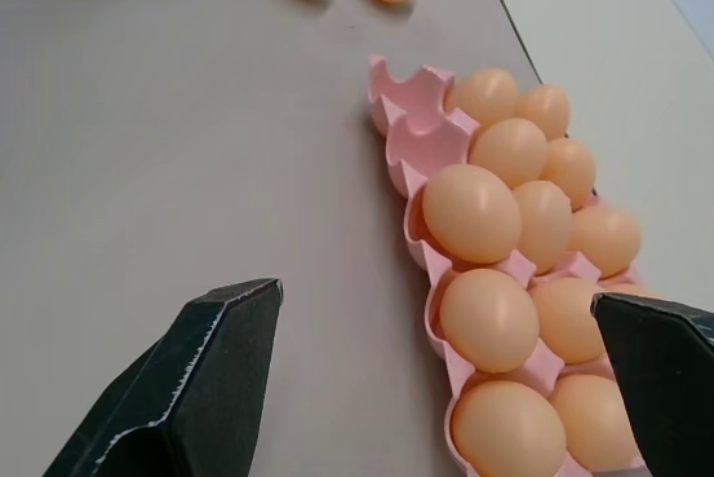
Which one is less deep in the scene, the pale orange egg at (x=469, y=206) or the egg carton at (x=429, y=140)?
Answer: pale orange egg
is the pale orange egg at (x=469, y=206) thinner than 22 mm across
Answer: No
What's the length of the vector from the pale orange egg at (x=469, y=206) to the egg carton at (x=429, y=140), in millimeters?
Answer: 62
